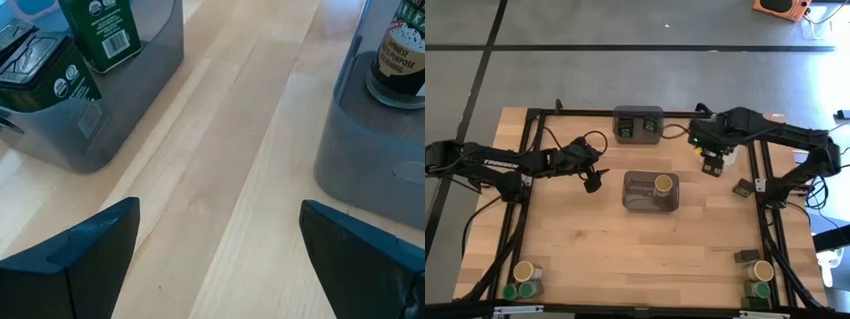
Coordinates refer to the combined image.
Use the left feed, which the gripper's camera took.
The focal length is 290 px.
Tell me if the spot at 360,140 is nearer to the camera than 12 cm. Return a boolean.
False
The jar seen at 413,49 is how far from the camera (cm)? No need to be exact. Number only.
21
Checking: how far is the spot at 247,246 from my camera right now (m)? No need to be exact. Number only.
0.19
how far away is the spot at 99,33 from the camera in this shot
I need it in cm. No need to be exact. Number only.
26
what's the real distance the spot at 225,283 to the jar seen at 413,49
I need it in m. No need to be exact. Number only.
0.21
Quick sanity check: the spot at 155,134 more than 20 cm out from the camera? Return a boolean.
True
